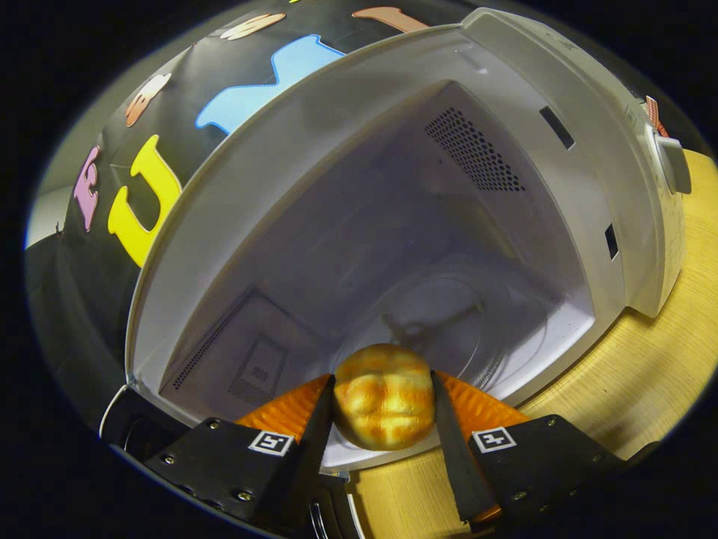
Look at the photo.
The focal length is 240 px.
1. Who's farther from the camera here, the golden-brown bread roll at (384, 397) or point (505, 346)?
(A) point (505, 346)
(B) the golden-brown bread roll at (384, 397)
A
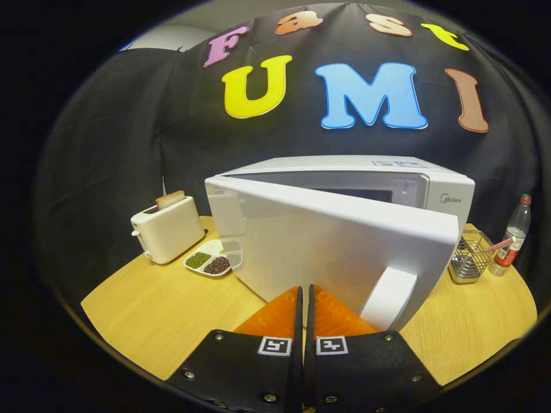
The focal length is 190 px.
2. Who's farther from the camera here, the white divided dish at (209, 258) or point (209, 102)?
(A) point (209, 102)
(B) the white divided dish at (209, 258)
A
